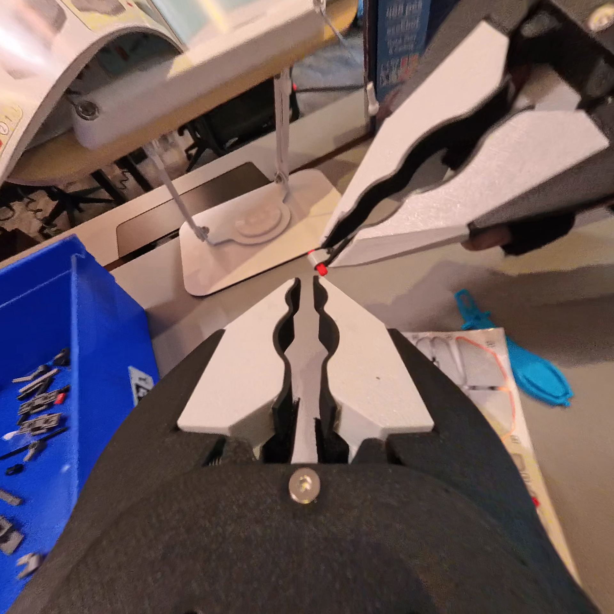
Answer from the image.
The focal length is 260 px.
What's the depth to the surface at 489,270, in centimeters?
~24.2cm
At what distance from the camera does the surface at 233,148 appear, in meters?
~1.257m
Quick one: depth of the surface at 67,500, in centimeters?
~20.3cm
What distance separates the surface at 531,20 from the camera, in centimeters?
~8.7cm
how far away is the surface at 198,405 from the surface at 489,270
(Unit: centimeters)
~27.2cm
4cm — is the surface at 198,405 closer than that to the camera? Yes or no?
No
